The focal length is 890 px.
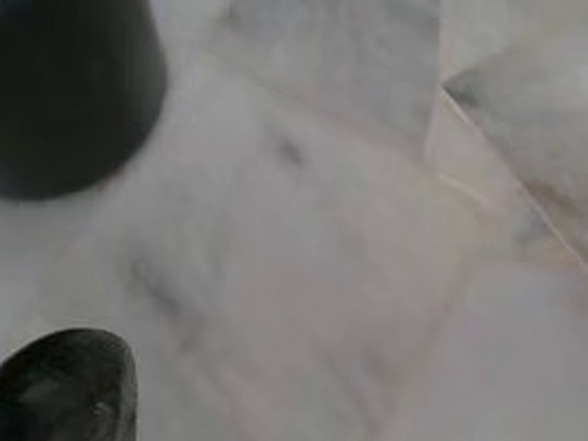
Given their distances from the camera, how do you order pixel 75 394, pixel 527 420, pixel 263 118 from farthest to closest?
pixel 263 118
pixel 527 420
pixel 75 394

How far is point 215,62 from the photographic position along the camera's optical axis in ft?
2.706

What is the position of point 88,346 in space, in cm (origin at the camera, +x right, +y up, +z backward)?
(-2.1, -1.3, -8.7)

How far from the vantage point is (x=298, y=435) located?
68.8cm

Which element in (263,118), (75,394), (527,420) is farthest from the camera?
(263,118)

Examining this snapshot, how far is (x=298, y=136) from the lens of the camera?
789mm

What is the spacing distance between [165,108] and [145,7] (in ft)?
0.430

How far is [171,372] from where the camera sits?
717mm

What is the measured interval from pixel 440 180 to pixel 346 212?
86 millimetres

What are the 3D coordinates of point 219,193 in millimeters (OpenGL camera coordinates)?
(-65, 22, -775)

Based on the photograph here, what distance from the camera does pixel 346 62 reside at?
81.4 cm

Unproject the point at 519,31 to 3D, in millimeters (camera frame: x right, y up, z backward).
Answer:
(202, 168, -815)

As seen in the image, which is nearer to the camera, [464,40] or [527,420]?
[527,420]

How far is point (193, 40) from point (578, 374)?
0.453 metres

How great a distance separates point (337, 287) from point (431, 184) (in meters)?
0.122

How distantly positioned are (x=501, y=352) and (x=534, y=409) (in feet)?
0.170

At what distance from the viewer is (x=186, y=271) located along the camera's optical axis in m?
0.749

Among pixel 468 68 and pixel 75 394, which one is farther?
pixel 468 68

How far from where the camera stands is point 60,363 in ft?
0.263

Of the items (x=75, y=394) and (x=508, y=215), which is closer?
(x=75, y=394)

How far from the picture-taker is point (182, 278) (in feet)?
2.454

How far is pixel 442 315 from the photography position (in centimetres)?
71.6

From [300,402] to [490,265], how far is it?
19.4 centimetres
